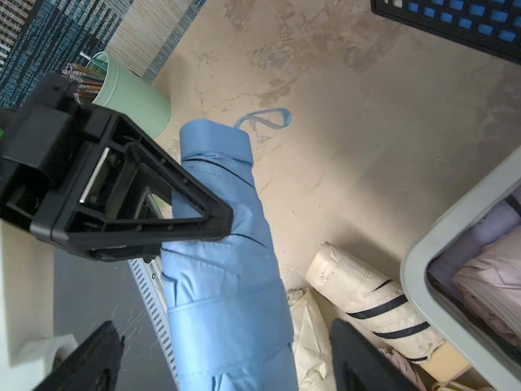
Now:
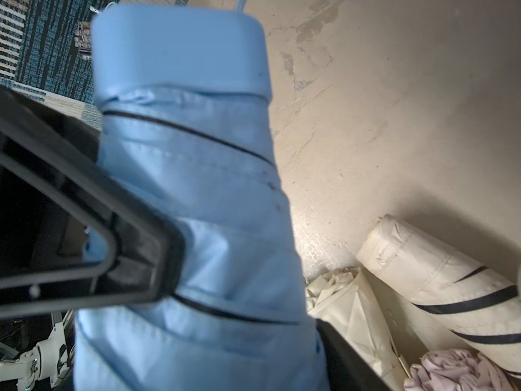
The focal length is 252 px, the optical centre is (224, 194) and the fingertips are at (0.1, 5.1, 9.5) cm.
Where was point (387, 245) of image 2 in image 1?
[327, 265]
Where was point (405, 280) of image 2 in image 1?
[340, 293]
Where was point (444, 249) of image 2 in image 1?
[365, 267]
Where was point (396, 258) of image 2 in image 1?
[333, 275]
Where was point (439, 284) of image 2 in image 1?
[363, 294]
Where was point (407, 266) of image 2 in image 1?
[341, 281]
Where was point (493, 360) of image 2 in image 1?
[400, 351]
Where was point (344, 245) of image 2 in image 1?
[295, 270]
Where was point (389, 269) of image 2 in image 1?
[329, 285]
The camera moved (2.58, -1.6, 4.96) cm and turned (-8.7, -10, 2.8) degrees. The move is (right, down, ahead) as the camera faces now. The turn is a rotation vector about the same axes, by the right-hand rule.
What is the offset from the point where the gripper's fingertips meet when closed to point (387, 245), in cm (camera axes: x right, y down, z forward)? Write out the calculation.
Same point in image 1: (327, 265)
Lens distortion: small, but non-square pixels can throw off triangulation
Depth ~ 22.1 cm
Right of the camera ~ 14.3 cm
Down from the camera ~ 4.2 cm
From the fingertips = (right, down, depth) - fingertips = (14.3, 4.2, 22.1) - (0.1, 5.1, 9.5) = (14.2, -0.9, 12.6) cm
If I closed now, would that point be between the fingertips? no
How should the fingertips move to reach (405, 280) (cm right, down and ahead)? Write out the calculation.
Same point in image 1: (340, 293)
Lens distortion: small, but non-square pixels can throw off triangulation
Depth ~ 21.7 cm
Right of the camera ~ 15.6 cm
Down from the camera ~ 6.9 cm
From the fingertips = (right, down, depth) - fingertips = (15.6, 6.9, 21.7) - (0.1, 5.1, 9.5) = (15.5, 1.8, 12.2) cm
If I closed now, would that point be between the fingertips? no
